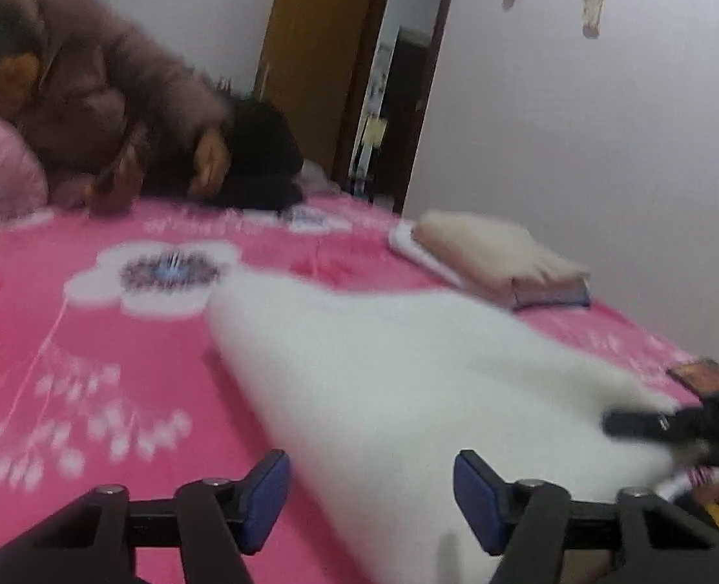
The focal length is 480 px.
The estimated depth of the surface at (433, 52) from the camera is 7.1 feet.
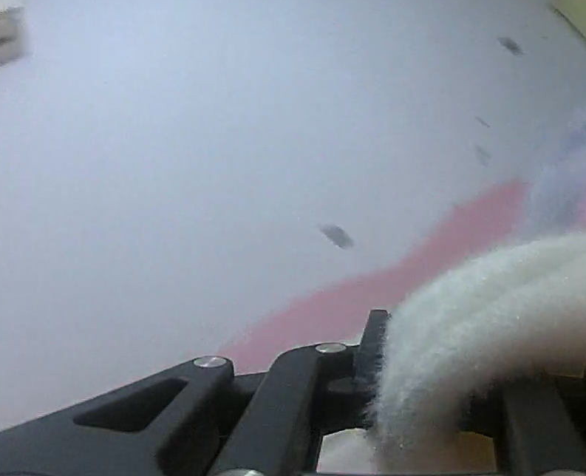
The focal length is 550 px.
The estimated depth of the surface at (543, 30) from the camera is 7.6 feet.
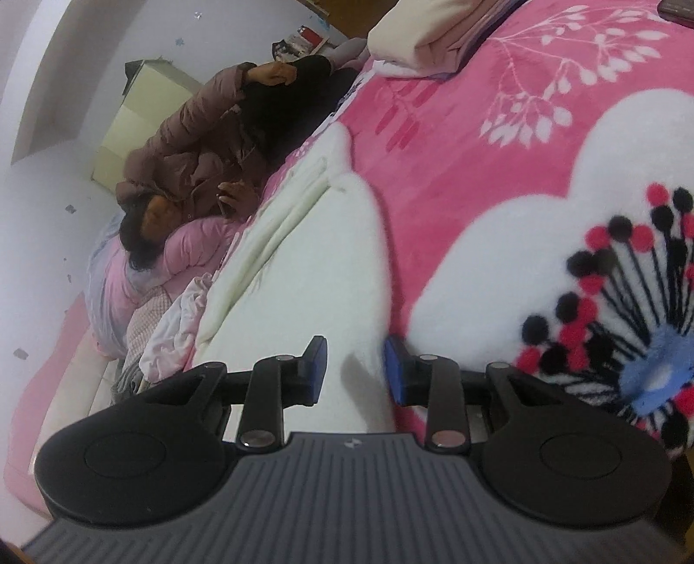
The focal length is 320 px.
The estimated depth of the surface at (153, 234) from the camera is 2.8 feet.
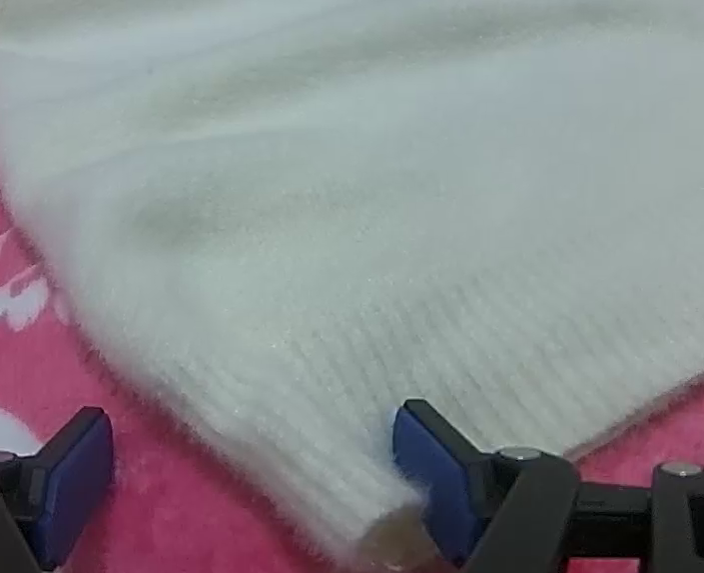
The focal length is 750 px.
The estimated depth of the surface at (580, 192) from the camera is 0.7 feet.
